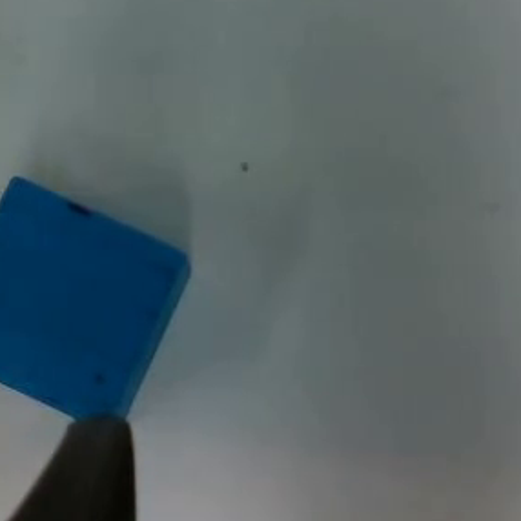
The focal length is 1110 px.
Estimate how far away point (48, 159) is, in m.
0.34
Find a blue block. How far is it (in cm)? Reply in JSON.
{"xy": [68, 294], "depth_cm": 28.1}
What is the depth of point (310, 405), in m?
0.32
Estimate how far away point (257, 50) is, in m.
0.34
